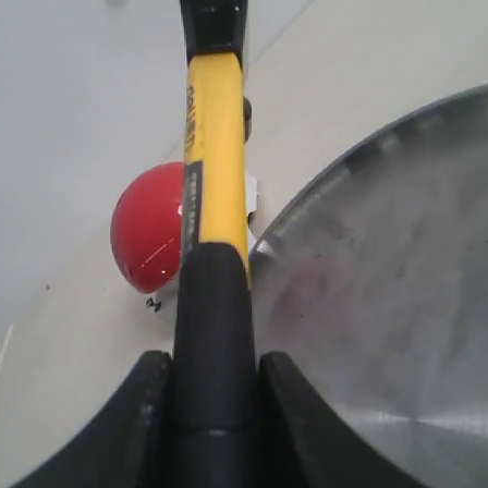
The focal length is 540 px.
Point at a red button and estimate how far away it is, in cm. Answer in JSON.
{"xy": [146, 229], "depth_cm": 32.6}
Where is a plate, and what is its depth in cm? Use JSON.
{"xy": [431, 273], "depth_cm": 21.6}
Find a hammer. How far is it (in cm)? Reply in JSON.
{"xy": [216, 163], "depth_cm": 12.7}
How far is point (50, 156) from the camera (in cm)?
56.5
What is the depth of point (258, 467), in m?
0.073
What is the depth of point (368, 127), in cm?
30.3
